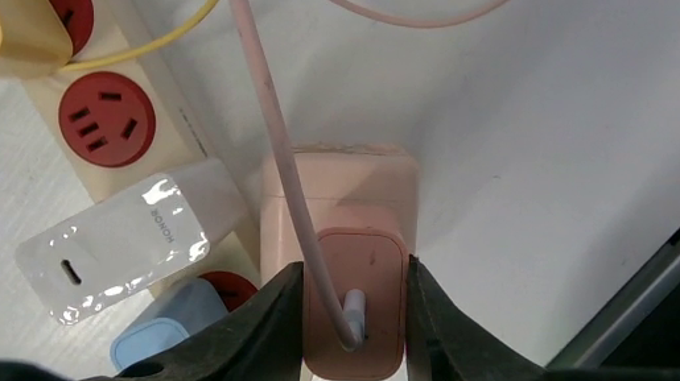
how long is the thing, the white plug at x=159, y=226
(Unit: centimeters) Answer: 7.2 cm
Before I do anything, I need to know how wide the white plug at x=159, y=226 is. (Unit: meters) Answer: 0.027 m
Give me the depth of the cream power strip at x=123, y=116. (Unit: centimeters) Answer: 19.9 cm
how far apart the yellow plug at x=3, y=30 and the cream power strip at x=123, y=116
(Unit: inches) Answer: 2.0 in
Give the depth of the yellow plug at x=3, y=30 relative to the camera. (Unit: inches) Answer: 6.0 in
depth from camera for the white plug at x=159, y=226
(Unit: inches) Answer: 5.9 in
